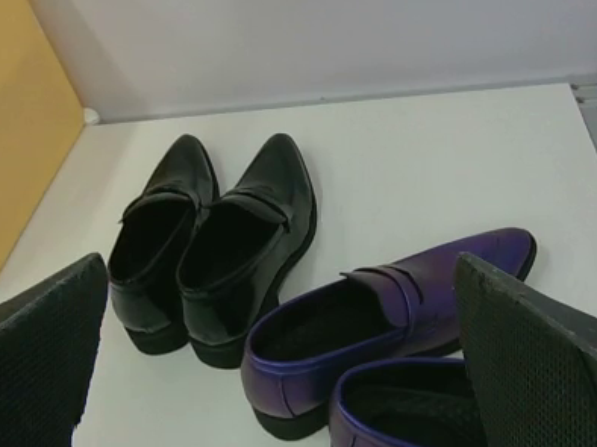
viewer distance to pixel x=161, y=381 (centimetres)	57.7
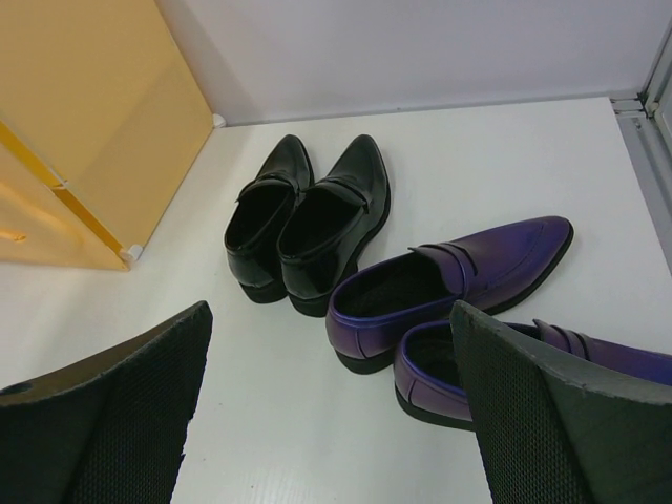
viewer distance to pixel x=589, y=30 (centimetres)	59.9
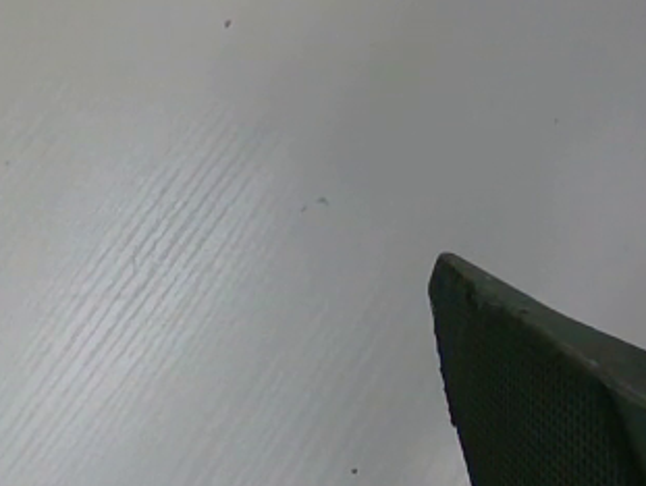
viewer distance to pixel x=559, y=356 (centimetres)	10.2
